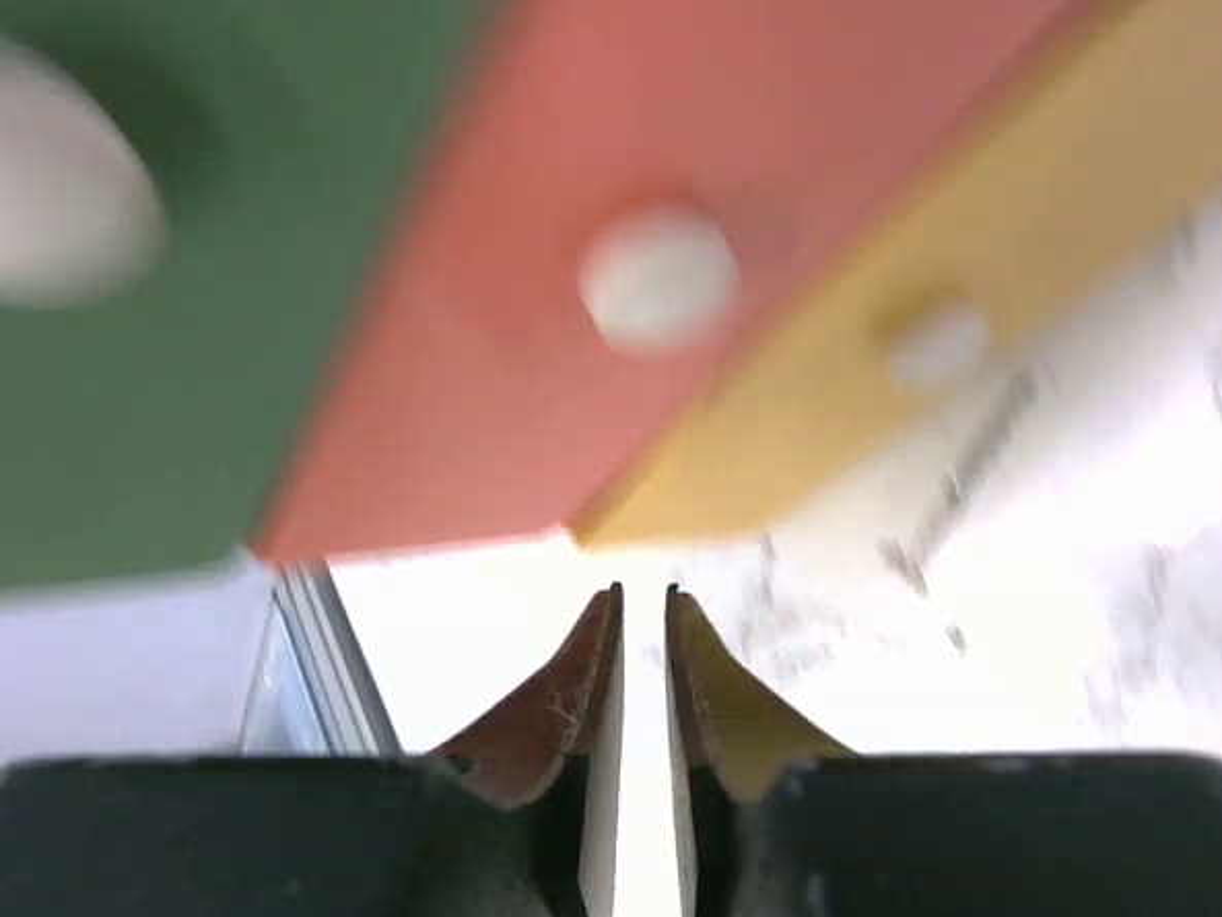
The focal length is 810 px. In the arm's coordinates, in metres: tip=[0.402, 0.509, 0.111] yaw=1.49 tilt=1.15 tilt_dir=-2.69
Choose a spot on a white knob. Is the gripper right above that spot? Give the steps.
White knob: at (656, 279)
Where the gripper would land: (912, 584)
Error right in the image ≈ 0.035 m, ignoring height (the point only appears left of the landing spot because of the viewpoint)
Error up in the image ≈ 0.048 m
Image right, in the arm's axes = (cos(yaw), sin(yaw)) = (cos(1.49), sin(1.49)) = (0.081, 0.997)
Image up, in the arm's axes = (-sin(yaw), cos(yaw)) = (-0.997, 0.081)
Move = error right × image right + error up × image up = 0.035 × (0.081, 0.997) + 0.048 × (-0.997, 0.081) = (-0.045, 0.039) m
New position = tip + move = (0.402, 0.509) + (-0.045, 0.039) = (0.357, 0.548) m
Length of the move = √((-0.045)² + 0.039²) = 0.060 m
Lined up (within 0.02 m)? 0.060 ≥ 0.02, so no
